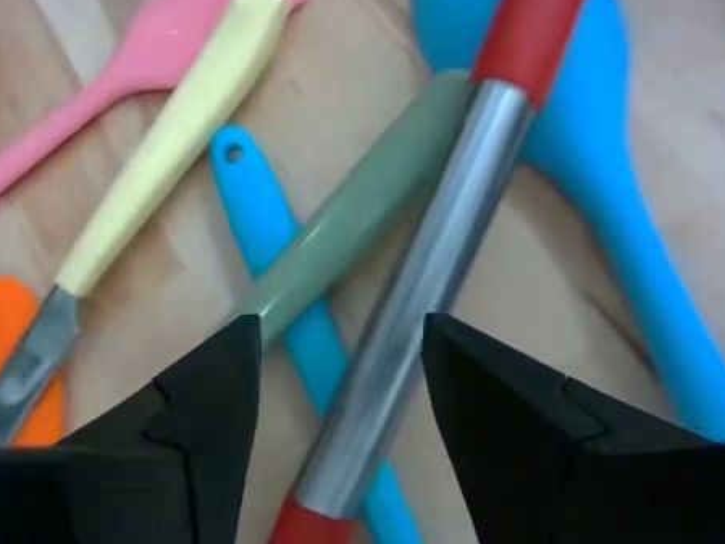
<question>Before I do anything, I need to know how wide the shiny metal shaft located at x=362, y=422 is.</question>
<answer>1.3 cm</answer>
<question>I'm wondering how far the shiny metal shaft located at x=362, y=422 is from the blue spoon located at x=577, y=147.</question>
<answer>9.2 cm</answer>
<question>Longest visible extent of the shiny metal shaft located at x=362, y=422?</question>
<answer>10.8 cm</answer>
